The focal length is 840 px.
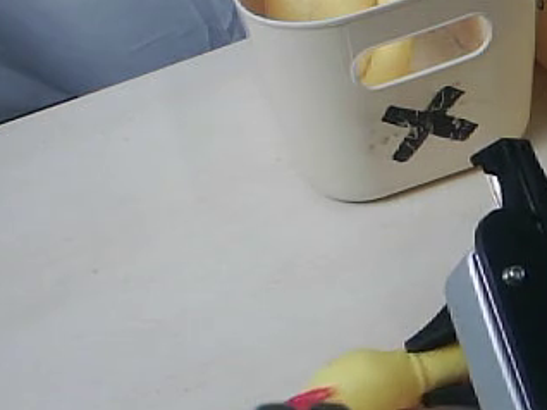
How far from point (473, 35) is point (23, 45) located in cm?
52.2

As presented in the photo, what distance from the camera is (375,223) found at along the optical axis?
0.529 m

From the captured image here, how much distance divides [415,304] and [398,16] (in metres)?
0.158

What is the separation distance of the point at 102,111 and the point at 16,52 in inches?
10.41

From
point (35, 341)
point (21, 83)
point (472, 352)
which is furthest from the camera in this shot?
point (21, 83)

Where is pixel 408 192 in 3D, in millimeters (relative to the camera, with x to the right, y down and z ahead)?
(87, -8, 541)

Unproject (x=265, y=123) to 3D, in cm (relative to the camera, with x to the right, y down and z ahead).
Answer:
(-0.6, -6.0, 62.9)

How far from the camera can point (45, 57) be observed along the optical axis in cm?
90.9

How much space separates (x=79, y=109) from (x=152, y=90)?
61 millimetres

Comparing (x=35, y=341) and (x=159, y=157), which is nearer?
(x=35, y=341)

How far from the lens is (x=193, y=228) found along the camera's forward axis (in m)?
0.565

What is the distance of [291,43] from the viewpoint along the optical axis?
455mm

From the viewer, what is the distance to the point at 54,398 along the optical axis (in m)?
0.487

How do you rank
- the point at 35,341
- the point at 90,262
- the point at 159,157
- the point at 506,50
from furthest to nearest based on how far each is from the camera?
the point at 159,157, the point at 90,262, the point at 35,341, the point at 506,50

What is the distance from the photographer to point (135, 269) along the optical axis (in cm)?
54.9

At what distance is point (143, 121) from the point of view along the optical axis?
2.191 feet

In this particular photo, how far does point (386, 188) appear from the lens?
52.9 centimetres

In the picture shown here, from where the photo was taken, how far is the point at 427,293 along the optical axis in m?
0.479

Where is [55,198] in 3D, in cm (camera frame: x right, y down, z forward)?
(-15.8, -0.4, 62.1)

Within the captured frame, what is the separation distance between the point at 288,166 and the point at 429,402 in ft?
0.778

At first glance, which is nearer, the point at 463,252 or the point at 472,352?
the point at 472,352

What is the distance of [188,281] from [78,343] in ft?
0.248

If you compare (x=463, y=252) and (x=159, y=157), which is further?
(x=159, y=157)
